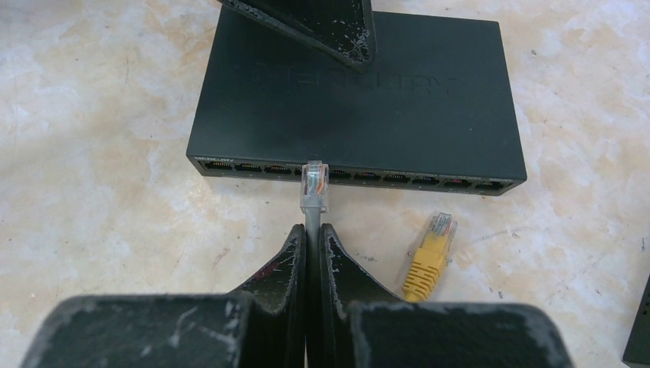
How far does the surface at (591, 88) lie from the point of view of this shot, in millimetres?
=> about 206 millimetres
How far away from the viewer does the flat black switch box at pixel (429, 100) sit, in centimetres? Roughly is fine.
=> about 17 centimetres
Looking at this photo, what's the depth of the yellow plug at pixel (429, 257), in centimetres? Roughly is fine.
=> about 15 centimetres
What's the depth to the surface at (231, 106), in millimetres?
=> about 158 millimetres
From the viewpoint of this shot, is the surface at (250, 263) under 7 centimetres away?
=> nope
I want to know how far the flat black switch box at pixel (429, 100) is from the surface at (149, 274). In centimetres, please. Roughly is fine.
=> about 16 centimetres
